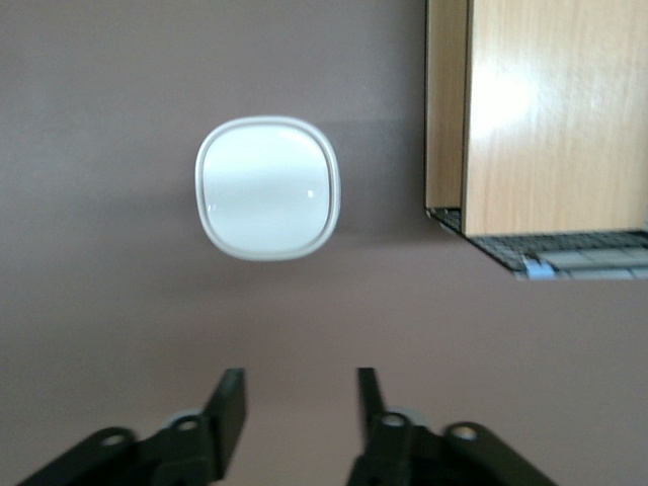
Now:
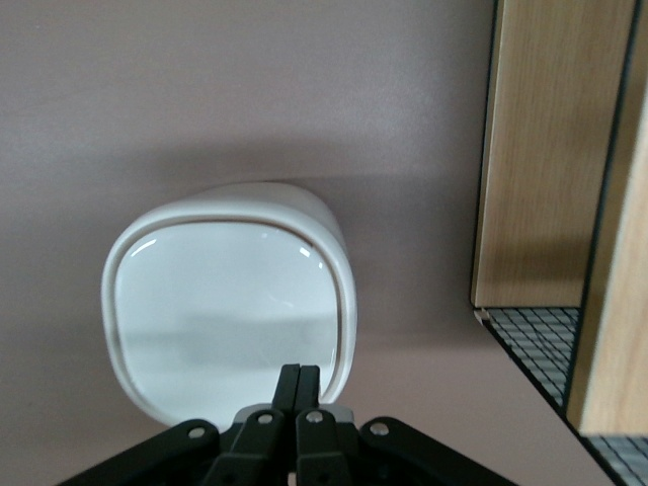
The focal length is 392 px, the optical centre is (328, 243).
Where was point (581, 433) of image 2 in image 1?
[467, 235]
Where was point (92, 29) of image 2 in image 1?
[168, 29]
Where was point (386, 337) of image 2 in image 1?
[367, 238]
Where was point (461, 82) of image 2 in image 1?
[408, 56]
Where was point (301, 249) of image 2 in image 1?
[307, 140]
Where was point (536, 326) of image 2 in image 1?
hidden
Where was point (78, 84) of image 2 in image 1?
[157, 64]
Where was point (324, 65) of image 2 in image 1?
[318, 47]
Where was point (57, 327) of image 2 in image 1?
[135, 237]
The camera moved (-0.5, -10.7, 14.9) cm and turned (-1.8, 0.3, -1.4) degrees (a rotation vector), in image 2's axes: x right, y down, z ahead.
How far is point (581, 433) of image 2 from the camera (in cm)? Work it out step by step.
Same point in image 1: (467, 235)
Lens distortion: small
With the camera's turn undone = (467, 235) rotated by (1.8, -0.3, 1.4) degrees = (465, 226)
Disparity in y = 226 − 433 = -207 px
Pixels from centre = 226 − 243 = -17 px
Depth = (focal length × move down − pixels from centre × move ahead) ÷ disparity = (392 × (-10.7) − (-17) × 14.9) ÷ (-207) = (-4194.4 − (-253.3)) ÷ (-207) = -3941.1 ÷ (-207) = 19.0 cm
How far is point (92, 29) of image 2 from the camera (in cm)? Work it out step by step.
Same point in image 1: (168, 29)
Lens distortion: small
With the camera's turn undone = (168, 29) rotated by (1.8, -0.3, 1.4) degrees = (168, 8)
Disparity in x = 168 − 92 = 76 px
Pixels from centre = 168 − 328 = -160 px
Depth = (focal length × move right − pixels from centre × move ahead) ÷ disparity = (392 × (-0.5) − (-160) × 14.9) ÷ 76 = (-196 − (-2384)) ÷ 76 = 2188 ÷ 76 = 28.8 cm
